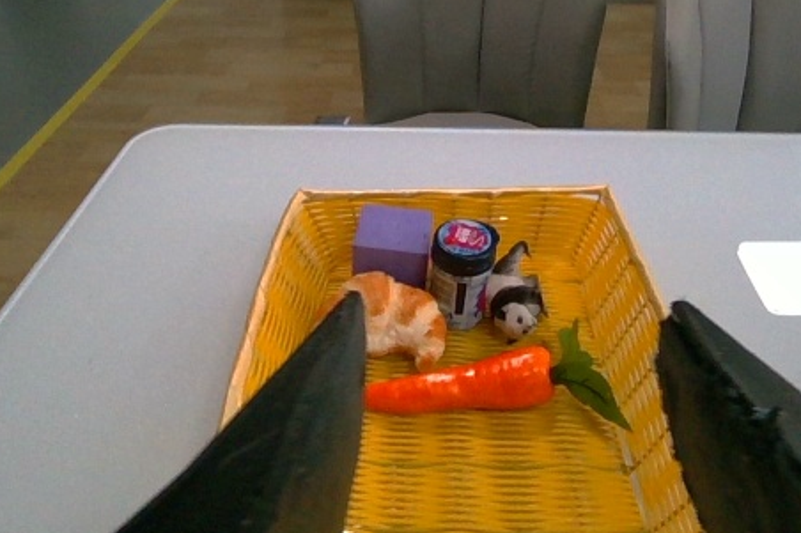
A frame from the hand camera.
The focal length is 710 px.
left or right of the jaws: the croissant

Left.

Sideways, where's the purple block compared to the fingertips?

4.7 centimetres to the left.

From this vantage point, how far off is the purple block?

~54.2 centimetres.

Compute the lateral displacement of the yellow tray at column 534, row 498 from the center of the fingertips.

4.6 centimetres to the right.

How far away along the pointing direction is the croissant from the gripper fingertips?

~31.0 centimetres.

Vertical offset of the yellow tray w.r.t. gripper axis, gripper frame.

31.5 centimetres down.

